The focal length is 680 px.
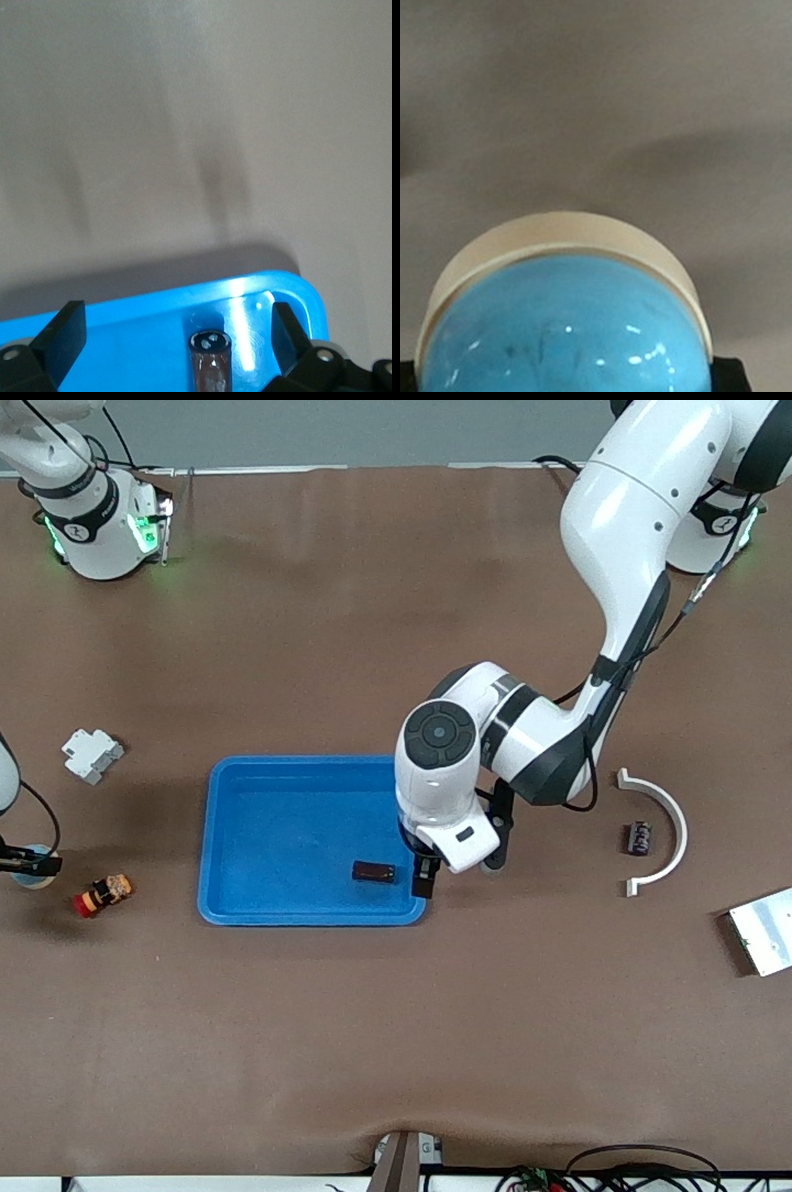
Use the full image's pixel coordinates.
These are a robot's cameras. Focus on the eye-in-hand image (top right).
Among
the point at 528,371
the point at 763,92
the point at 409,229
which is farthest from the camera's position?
the point at 409,229

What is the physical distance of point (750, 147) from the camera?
176 mm

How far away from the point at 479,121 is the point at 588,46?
0.115 ft

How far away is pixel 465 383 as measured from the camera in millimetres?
121

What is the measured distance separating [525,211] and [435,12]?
0.057 meters

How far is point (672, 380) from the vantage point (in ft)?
0.414

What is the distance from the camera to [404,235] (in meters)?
0.192

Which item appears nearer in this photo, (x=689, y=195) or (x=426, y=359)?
(x=426, y=359)

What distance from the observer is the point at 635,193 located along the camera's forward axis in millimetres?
183

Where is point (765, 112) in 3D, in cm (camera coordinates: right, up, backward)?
(4.3, 2.1, -17.2)

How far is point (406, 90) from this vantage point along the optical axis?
0.175m

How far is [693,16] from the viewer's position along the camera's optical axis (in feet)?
0.534

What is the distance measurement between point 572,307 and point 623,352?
0.012 metres

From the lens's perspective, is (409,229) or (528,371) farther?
(409,229)

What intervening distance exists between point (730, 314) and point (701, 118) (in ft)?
0.197

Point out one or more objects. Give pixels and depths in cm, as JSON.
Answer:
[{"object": "blue bell", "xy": [565, 391], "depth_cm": 11.8}]

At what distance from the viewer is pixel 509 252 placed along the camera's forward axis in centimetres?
13.4

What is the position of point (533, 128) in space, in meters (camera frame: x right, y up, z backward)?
(-0.016, 0.018, -0.177)
